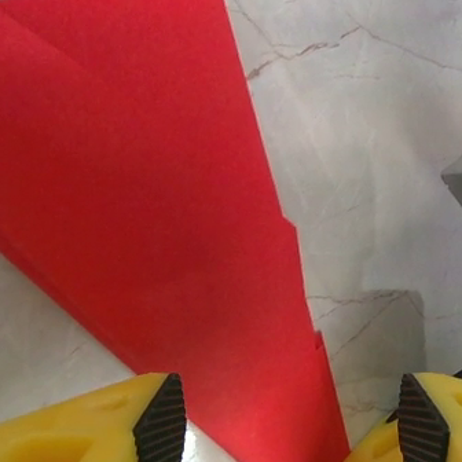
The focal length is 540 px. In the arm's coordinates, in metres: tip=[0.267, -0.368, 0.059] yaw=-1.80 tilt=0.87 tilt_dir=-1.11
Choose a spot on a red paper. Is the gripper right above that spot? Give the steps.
Red paper: at (79, 120)
Where the gripper would land: (176, 362)
Offset right in the picture: about -0.023 m
Offset up in the picture: about 0.051 m
Picture right, in the arm's axes = (cos(yaw), sin(yaw)) = (cos(-1.80), sin(-1.80)) = (-0.227, -0.974)
Picture up, in the arm's axes = (-sin(yaw), cos(yaw)) = (0.974, -0.227)
Move = offset right * picture right + offset up * picture up = -0.023 * (-0.227, -0.974) + 0.051 * (0.974, -0.227) = (0.055, 0.011) m
Goal = tip + move = (0.267, -0.368) + (0.055, 0.011) = (0.322, -0.357) m
Length of the move = sqrt(0.055^2 + 0.011^2) = 0.056 m
Lined up (within 0.02 m)? 0.056 >= 0.02, so no
